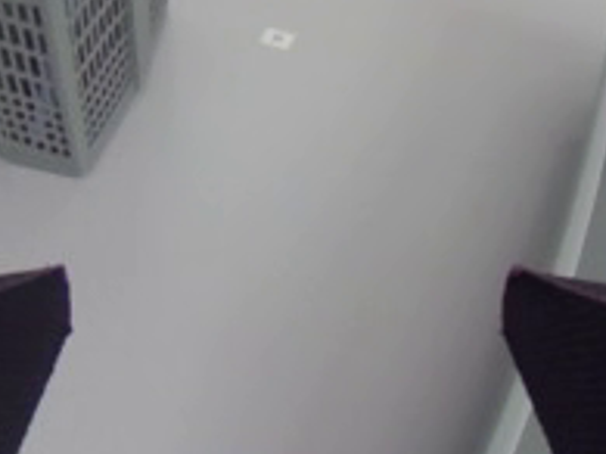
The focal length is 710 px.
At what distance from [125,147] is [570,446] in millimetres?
303

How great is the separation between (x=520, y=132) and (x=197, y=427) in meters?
0.24

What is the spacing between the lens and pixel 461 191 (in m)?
0.35

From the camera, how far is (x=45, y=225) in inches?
12.68

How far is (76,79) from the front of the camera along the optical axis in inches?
11.42

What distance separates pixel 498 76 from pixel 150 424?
28.1 cm

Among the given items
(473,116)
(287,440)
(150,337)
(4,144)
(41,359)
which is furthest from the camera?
(473,116)

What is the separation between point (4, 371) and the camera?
0.275 feet

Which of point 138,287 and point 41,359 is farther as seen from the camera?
point 138,287

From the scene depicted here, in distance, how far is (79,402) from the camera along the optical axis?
27.4 cm

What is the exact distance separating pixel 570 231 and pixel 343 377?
111 mm

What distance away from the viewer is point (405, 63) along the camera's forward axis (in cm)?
40.8

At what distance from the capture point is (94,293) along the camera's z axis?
30.4cm

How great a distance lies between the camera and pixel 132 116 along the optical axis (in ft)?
1.20

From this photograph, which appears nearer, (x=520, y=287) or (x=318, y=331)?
(x=520, y=287)

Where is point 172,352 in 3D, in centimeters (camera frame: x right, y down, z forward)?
(-5.4, 5.4, 29.2)

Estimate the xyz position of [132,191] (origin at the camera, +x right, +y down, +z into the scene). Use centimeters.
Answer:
(-8.3, -1.6, 33.8)

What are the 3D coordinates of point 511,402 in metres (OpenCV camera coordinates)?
(0.074, 0.065, 0.241)

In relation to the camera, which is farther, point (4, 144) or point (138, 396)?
point (4, 144)

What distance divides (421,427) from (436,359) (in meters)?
0.03

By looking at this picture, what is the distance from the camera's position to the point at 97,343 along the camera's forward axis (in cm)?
29.1

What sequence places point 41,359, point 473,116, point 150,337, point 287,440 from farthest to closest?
point 473,116 → point 150,337 → point 287,440 → point 41,359

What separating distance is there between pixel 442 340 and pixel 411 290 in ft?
0.09
